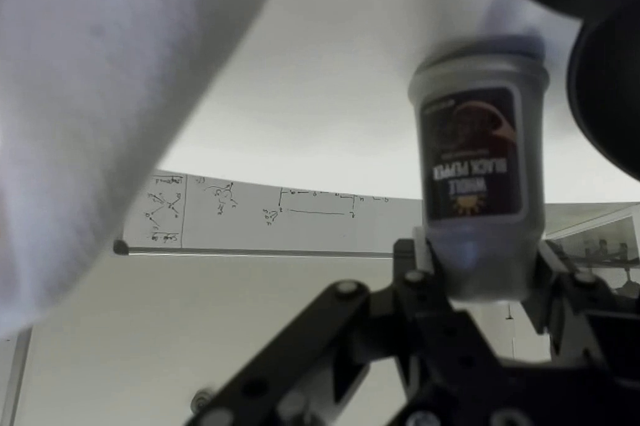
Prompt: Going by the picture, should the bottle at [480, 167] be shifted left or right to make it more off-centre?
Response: right

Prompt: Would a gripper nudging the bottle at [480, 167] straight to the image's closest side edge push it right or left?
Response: right

